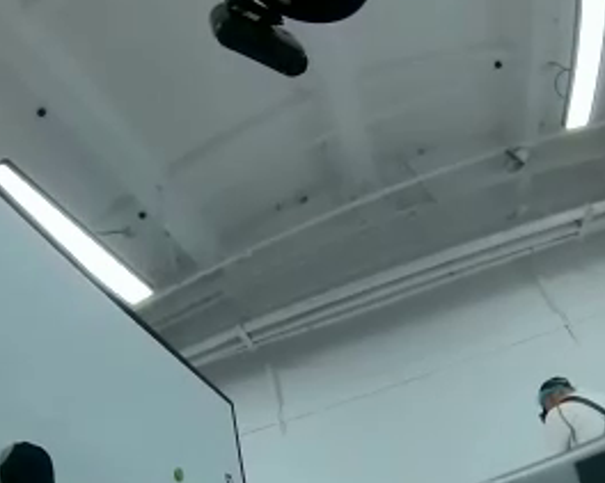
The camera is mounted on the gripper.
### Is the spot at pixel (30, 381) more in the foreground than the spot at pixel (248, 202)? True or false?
true

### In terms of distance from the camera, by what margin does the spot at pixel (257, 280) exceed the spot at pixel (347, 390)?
The spot at pixel (257, 280) sits 2.0 ft further back.

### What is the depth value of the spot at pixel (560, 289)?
Maybe 8.8 ft.

